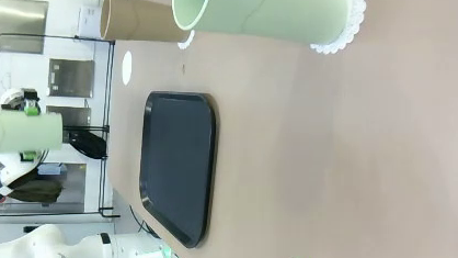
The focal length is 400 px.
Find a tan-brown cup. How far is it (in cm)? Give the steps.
Pixel: (128, 18)
Endpoints: (144, 40), (145, 1)
Size in pixels = √((145 - 144)² + (40 - 1)²) = 39 px
Physical size ≈ 6.9 cm
Distance = focal length · physical size / size in pixels = 400 · 6.9 / 39 = 70.8 cm
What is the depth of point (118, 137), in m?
1.182
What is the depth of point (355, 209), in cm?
35.1
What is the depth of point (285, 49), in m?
0.453
